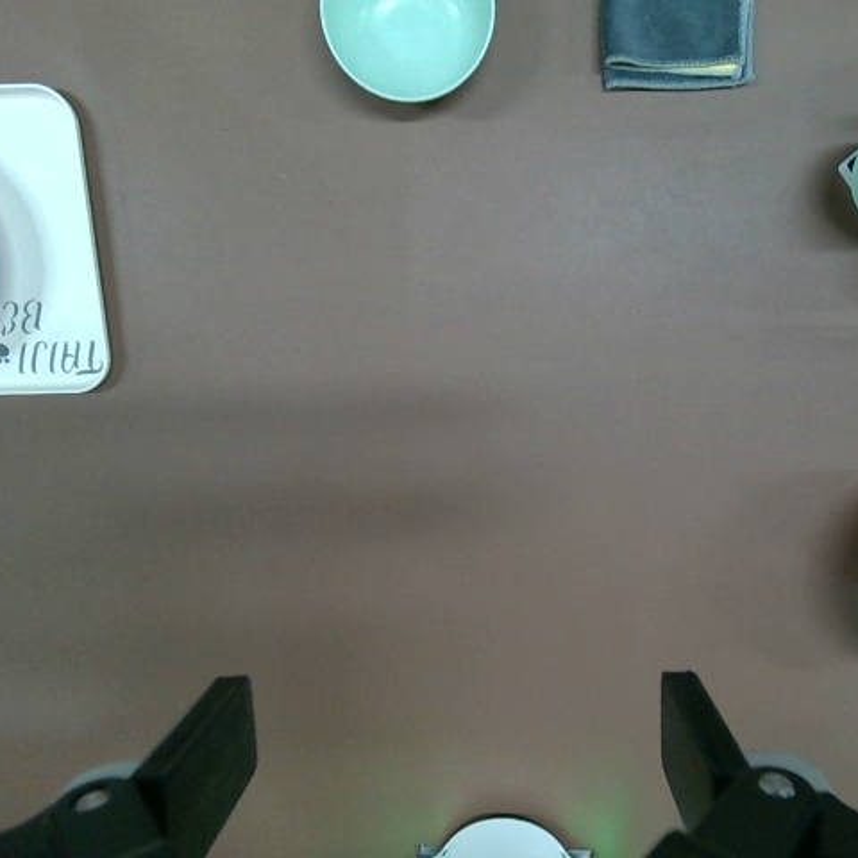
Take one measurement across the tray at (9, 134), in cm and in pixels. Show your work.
Physical size ≈ 27.0 cm
Edge pixels: (19, 84), (19, 394)
Apparent size = 394 − 84 = 310 px
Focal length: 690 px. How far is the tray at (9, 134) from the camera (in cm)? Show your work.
Distance from the camera = focal length × physical size / apparent size = 690 × 27.0 / 310 = 60.1 cm
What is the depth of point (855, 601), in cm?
66.4
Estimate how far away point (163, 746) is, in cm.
11.9
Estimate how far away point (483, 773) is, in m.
0.710
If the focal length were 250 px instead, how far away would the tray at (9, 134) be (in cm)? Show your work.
Distance from the camera = focal length × physical size / apparent size = 250 × 27.0 / 310 = 21.8 cm
